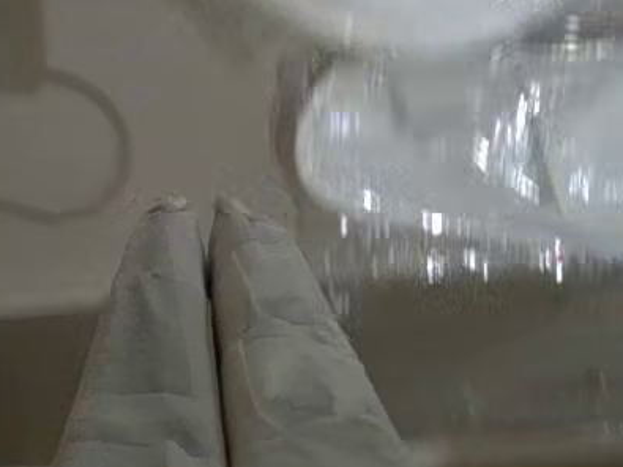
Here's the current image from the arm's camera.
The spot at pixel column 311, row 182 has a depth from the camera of 20.8 in.
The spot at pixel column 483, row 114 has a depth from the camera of 20.7 in.
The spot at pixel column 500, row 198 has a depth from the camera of 21.1 in.
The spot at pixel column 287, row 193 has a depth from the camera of 22.2 in.
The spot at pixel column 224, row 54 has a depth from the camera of 21.2 in.
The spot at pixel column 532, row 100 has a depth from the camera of 20.6 in.
